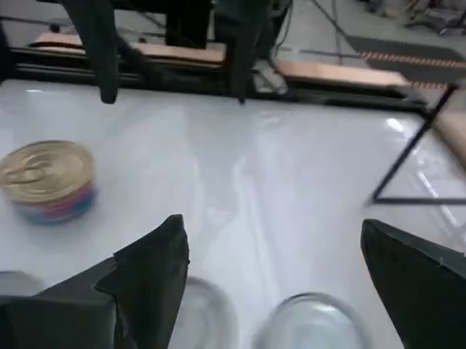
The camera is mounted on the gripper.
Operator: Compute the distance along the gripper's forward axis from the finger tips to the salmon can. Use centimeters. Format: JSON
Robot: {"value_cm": 19.7}
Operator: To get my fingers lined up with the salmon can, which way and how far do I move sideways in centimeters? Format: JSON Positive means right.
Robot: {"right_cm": -21.8}
